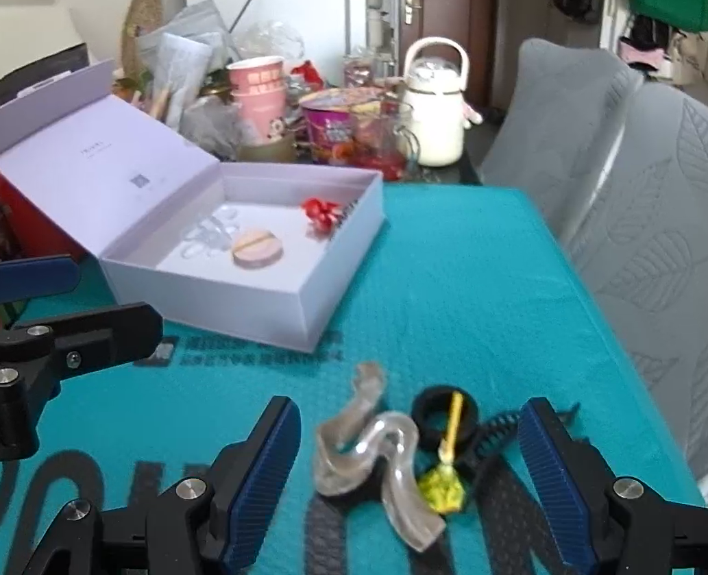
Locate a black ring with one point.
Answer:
[440,406]

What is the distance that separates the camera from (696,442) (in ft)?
0.945

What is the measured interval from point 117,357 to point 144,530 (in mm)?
70

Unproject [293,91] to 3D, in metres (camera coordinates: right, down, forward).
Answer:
(-0.134, -0.399, 0.795)

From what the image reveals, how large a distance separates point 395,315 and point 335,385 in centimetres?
8.7

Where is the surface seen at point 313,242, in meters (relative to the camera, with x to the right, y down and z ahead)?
(-0.044, -0.048, 0.448)

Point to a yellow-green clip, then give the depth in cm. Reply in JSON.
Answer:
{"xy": [445, 487], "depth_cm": 20.8}

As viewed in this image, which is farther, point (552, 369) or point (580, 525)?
point (552, 369)

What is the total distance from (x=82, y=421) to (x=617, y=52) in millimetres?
2114

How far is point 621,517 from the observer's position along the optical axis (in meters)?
0.059

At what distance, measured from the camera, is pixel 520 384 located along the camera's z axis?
11.17 inches

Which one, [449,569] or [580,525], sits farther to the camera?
[449,569]

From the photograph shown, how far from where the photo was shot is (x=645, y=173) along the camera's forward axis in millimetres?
413

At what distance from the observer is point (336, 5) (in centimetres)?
94.7

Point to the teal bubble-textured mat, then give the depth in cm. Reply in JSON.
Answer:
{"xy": [474, 290], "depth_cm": 37.2}

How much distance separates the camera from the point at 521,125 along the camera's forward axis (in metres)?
0.854

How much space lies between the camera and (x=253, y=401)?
292 millimetres

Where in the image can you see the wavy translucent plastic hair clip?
(378,455)

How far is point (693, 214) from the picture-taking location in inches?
13.72

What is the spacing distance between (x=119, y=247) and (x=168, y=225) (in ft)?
0.254

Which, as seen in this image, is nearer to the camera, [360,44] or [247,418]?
[247,418]
